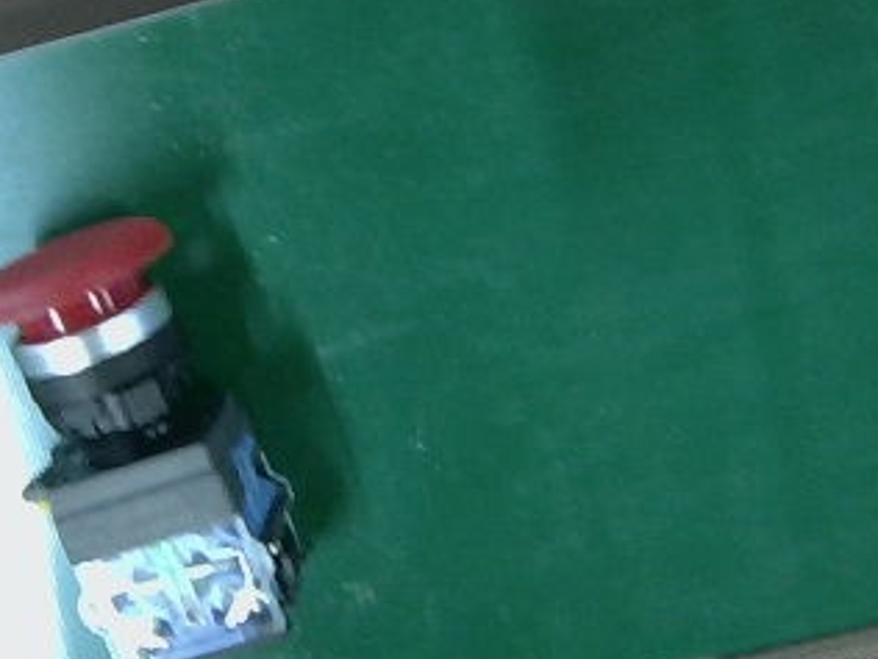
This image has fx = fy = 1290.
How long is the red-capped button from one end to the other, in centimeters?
3.4
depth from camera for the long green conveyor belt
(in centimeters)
24.8
